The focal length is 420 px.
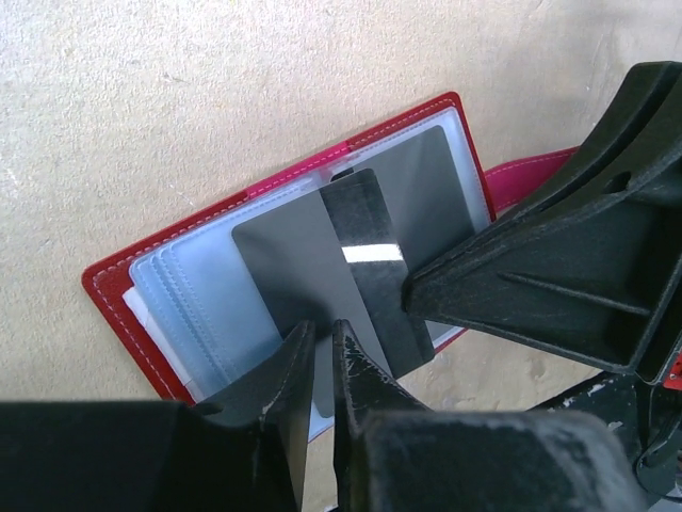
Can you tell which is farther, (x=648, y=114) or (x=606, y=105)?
(x=606, y=105)

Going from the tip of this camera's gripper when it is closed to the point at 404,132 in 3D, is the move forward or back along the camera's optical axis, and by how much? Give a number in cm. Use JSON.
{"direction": "forward", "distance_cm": 1.8}

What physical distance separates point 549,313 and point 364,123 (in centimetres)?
10.1

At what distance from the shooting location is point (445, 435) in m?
0.032

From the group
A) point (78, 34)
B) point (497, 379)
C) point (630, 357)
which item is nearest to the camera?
point (78, 34)

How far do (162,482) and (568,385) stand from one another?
280 mm

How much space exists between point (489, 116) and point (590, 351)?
4.41 inches

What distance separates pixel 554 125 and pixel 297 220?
0.508 ft

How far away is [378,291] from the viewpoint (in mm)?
162

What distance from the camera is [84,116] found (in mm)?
122

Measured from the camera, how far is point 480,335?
213 millimetres

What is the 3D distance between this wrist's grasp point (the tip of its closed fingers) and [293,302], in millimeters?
14

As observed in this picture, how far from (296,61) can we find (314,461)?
161mm

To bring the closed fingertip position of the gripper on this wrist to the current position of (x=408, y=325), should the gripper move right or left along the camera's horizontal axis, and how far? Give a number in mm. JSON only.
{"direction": "right", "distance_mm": 34}

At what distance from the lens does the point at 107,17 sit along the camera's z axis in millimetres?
121

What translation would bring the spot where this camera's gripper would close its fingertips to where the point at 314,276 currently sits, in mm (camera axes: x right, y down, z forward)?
(-3, -19, 2)

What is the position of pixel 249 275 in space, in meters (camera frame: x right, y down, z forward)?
(-0.033, 0.005, 0.141)

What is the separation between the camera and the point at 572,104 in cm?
21.9

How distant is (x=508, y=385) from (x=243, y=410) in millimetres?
197

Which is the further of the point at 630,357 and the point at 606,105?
the point at 606,105

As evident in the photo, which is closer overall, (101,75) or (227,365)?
(101,75)

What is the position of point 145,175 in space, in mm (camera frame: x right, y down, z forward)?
(-64, -27, 132)

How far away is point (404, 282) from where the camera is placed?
6.54 inches

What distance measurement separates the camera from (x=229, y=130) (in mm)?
141

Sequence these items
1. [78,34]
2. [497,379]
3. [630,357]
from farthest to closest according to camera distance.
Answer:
[497,379] > [630,357] > [78,34]

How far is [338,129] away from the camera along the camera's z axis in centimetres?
16.0

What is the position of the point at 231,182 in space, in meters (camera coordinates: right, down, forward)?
(-0.040, -0.027, 0.144)
